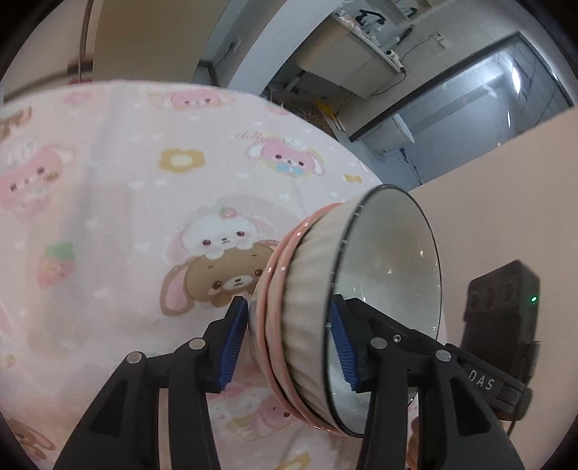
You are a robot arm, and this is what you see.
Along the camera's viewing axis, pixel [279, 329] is 85 mm out.
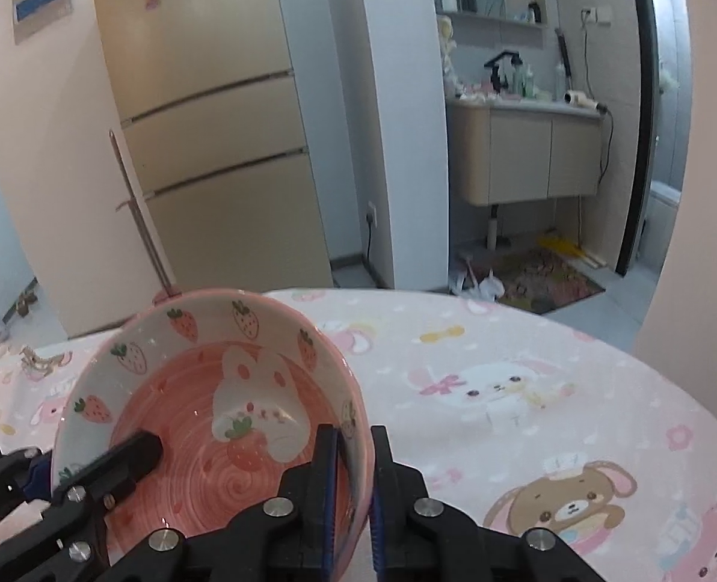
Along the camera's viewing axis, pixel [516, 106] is 1145 mm out.
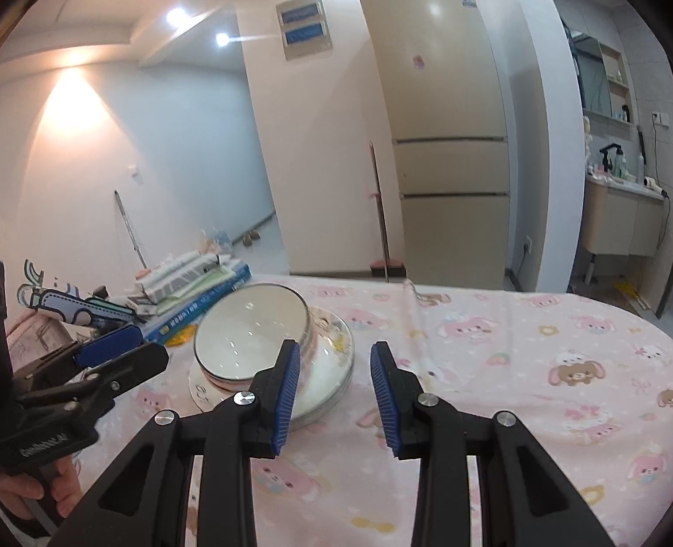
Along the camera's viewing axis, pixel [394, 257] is 1596 mm out.
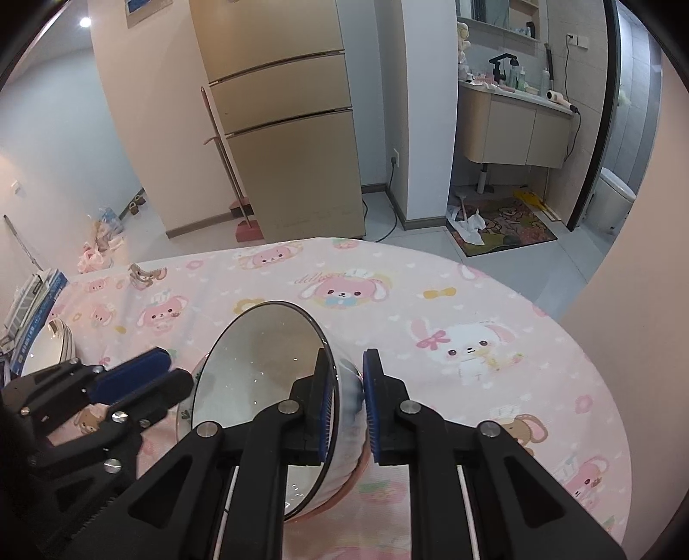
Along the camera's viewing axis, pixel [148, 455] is 158 mm out.
